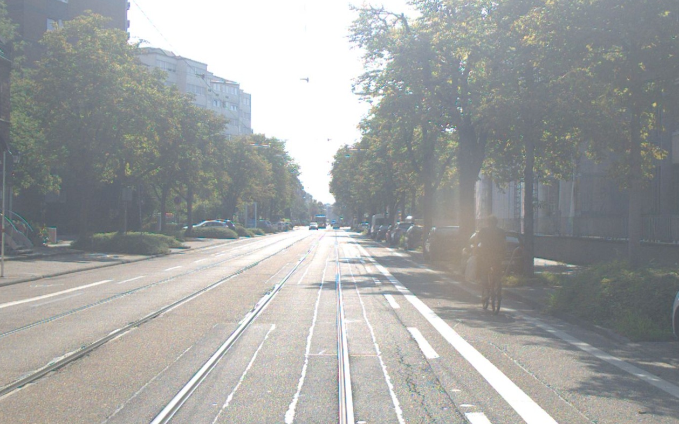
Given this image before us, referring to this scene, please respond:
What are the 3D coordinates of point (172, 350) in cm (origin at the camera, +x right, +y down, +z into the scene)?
(-196, 155, 1028)

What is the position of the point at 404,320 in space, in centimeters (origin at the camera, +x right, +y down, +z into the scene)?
(102, 162, 1356)

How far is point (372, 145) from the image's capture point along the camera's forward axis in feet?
219

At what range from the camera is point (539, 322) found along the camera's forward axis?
46.7 feet

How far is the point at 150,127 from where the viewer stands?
1616 inches

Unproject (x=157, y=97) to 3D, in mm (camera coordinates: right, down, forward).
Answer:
(-8459, -5071, 40845)

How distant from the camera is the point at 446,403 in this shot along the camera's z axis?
726cm

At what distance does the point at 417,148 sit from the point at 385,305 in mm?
33108

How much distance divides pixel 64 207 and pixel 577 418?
7382 centimetres

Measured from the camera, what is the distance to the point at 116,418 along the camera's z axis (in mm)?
6787

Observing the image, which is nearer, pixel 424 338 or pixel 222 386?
pixel 222 386

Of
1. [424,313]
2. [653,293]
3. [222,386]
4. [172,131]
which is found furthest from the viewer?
[172,131]

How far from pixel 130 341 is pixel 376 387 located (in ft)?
13.8

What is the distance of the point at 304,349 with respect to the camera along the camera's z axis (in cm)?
1047

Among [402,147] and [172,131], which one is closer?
[172,131]

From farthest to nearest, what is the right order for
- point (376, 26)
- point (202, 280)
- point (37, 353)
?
1. point (376, 26)
2. point (202, 280)
3. point (37, 353)

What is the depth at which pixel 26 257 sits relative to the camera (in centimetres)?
3117

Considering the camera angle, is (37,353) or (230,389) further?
(37,353)

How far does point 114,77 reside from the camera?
129ft

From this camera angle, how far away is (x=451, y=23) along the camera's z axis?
901 inches

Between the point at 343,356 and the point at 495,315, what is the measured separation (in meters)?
5.59

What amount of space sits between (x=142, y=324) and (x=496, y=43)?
13826 millimetres

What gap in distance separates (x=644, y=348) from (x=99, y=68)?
1318 inches
